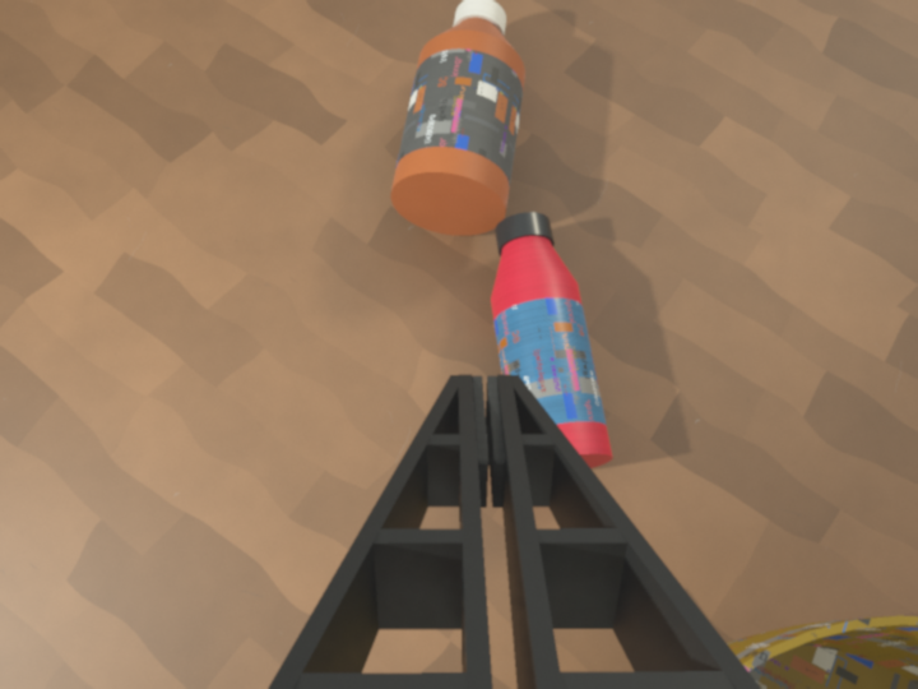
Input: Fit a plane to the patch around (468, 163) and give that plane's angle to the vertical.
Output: 73 degrees
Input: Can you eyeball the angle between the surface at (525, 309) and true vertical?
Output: 65 degrees
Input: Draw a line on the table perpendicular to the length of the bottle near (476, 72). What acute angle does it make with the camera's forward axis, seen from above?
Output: 82 degrees
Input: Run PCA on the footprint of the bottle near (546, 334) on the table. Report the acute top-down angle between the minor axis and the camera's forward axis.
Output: 83 degrees
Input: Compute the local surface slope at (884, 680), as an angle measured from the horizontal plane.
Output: 0 degrees
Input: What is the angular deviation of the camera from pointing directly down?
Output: 21 degrees
